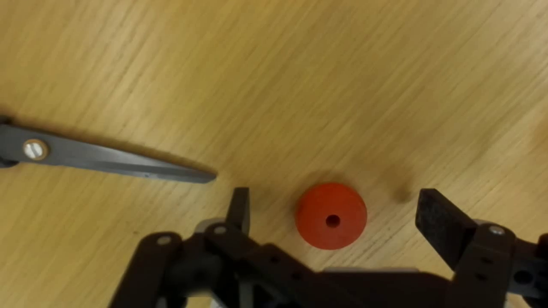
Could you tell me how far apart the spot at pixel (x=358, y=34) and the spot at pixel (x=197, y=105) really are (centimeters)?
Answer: 8.1 cm
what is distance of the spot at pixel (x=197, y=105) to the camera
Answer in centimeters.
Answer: 15.0 cm
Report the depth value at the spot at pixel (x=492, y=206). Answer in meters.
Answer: 0.173 m
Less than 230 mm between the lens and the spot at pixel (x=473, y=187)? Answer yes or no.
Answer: yes
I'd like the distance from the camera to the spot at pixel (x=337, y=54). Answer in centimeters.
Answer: 14.4 cm
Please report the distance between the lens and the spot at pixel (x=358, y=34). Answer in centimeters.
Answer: 14.1 cm
